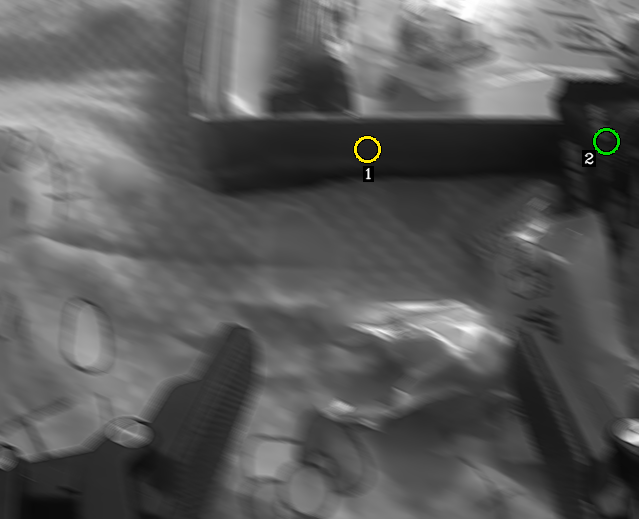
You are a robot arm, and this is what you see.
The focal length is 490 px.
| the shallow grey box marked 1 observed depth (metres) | 0.16 |
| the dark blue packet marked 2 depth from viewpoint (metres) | 0.13 |
